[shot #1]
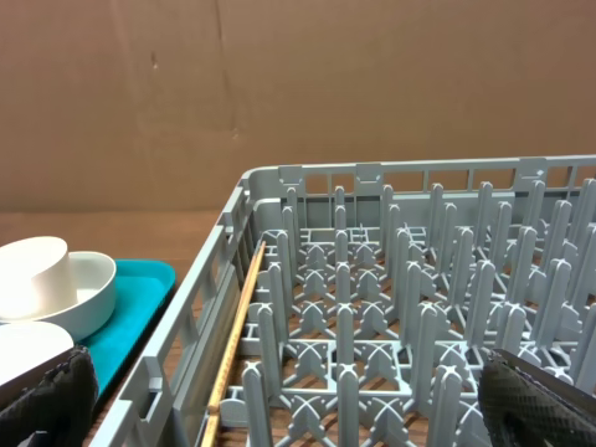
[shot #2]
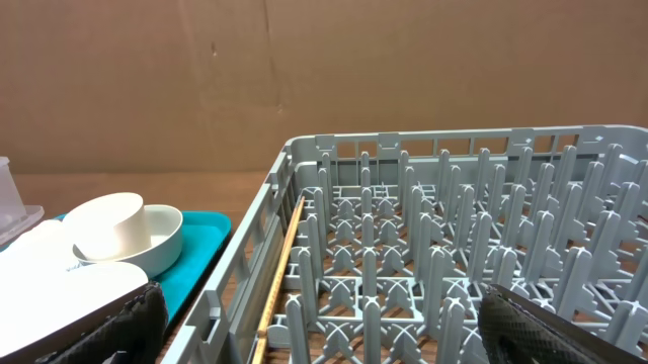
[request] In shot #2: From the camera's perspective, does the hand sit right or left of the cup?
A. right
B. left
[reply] A.
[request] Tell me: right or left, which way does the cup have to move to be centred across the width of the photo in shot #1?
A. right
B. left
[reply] A.
